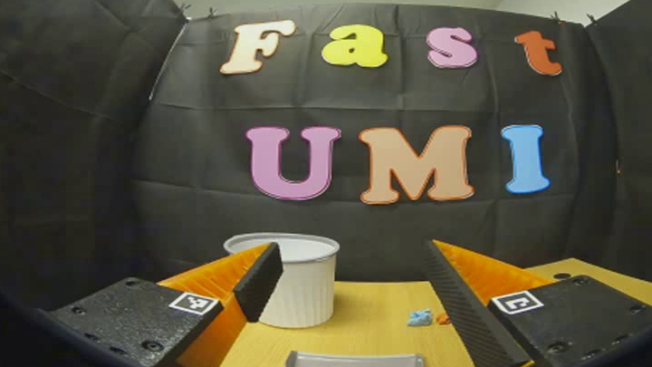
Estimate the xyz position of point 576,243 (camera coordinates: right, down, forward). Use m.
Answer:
(0.659, 0.231, 0.556)

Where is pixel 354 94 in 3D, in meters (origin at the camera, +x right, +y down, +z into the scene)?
(0.062, -0.224, 0.615)

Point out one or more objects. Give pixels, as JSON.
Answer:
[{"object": "wooden desktop", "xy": [374, 335]}, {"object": "white ribbed garbage bin", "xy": [300, 281]}]

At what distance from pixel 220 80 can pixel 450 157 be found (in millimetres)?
595

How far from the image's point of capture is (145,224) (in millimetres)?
698

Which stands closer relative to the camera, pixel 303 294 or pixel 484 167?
pixel 303 294

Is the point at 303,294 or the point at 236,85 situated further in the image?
the point at 236,85

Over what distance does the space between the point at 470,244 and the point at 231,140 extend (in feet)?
2.028

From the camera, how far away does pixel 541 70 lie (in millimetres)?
541

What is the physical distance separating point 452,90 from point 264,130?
0.446 m

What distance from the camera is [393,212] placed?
0.613 m

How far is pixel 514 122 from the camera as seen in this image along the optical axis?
56.3 cm

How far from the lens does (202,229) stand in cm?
67.3

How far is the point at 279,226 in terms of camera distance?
25.48 inches

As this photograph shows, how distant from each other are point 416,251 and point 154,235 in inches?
26.52

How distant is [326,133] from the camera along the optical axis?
62.3 centimetres

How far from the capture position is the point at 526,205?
57.0cm
